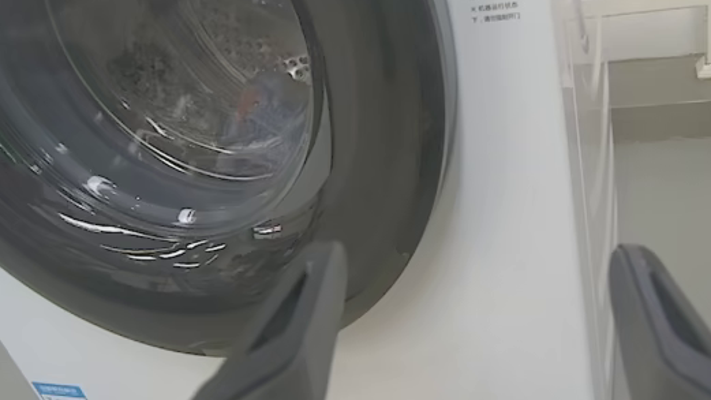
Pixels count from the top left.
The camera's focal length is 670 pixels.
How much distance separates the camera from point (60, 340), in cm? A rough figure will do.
It's 68 centimetres away.
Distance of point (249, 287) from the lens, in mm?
About 507 millimetres.
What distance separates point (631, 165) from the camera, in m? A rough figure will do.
Roughly 1.07 metres.
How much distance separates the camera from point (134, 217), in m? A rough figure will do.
I'd say 0.58 metres.
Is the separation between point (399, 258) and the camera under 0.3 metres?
no
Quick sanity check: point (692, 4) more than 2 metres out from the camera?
no
